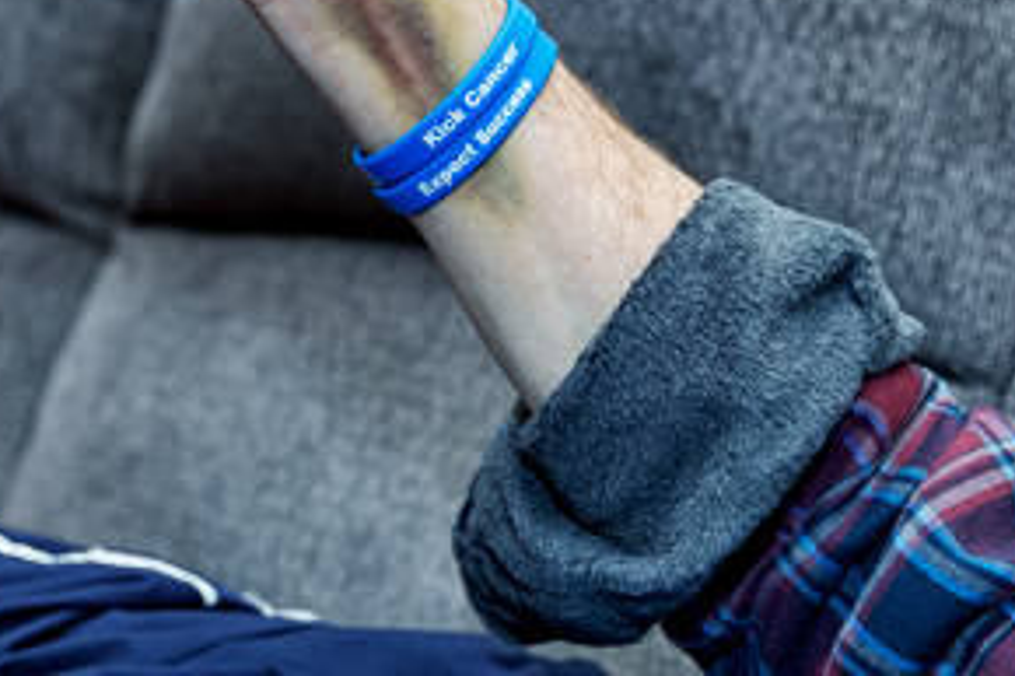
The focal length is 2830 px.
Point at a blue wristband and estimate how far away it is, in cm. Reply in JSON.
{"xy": [456, 103], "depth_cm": 82.4}
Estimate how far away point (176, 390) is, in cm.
113.2
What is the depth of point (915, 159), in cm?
94.3
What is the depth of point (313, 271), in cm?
112.4
